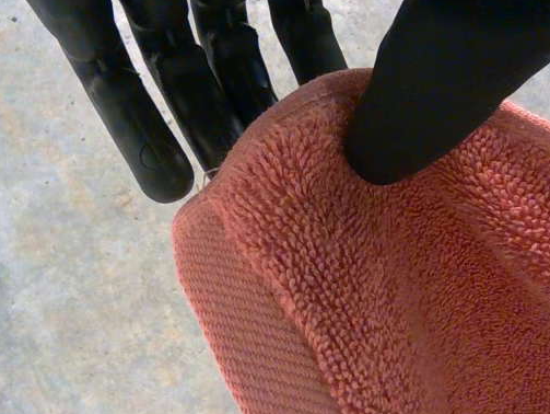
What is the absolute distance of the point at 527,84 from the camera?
2.702 ft

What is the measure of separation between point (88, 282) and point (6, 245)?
0.416 feet

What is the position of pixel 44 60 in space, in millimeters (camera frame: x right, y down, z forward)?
(-363, -230, 667)

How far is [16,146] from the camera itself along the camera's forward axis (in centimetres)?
64.2

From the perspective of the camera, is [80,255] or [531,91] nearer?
[80,255]

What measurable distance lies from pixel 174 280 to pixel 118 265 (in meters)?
0.086

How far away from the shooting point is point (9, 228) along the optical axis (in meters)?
0.626

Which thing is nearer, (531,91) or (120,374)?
(120,374)

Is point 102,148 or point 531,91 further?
point 531,91

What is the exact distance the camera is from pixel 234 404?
25.77 inches

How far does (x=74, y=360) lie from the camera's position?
0.621m

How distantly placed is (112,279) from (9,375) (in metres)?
0.183

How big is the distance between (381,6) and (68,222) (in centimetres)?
66.3

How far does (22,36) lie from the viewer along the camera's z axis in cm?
66.5

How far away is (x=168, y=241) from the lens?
0.667 meters

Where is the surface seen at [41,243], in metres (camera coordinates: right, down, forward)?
(-0.344, 0.054, 0.632)

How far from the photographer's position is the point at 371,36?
30.60 inches

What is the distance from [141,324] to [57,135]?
1.036 feet

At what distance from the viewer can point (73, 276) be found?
24.97 inches

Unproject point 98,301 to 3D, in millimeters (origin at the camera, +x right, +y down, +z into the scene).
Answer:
(-259, 139, 636)

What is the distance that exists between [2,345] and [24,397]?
0.078 m
